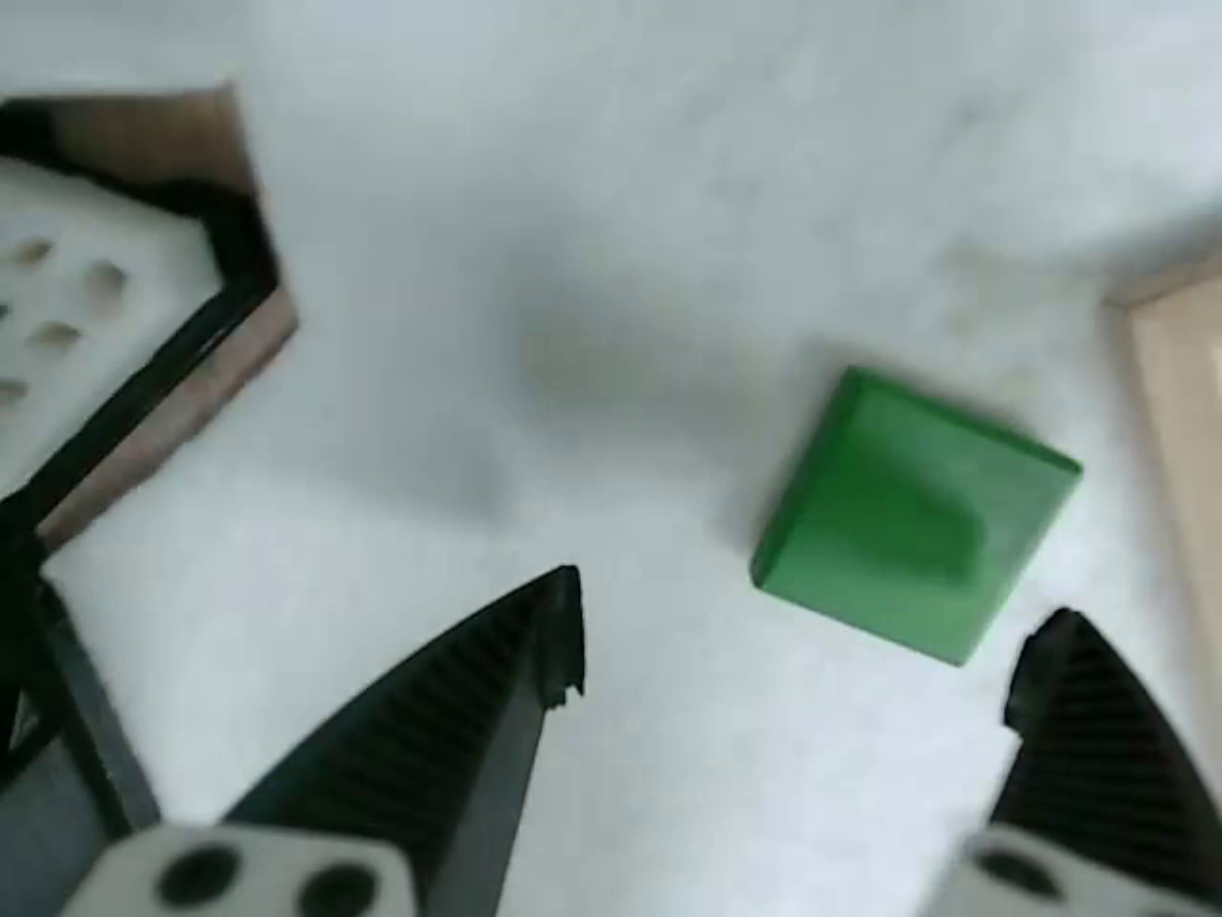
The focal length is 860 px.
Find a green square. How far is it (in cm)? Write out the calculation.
Location: (913, 514)
Edges: (800, 466), (1017, 574)
Apparent size = √((1017 − 800)² + (574 − 466)²) = 242 px
Physical size ≈ 3.6 cm
Depth = focal length × physical size ÷ apparent size = 860 × 3.6 ÷ 242 = 12.8 cm
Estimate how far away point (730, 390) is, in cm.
12.3
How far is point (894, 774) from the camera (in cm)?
15.0
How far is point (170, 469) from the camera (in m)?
0.126
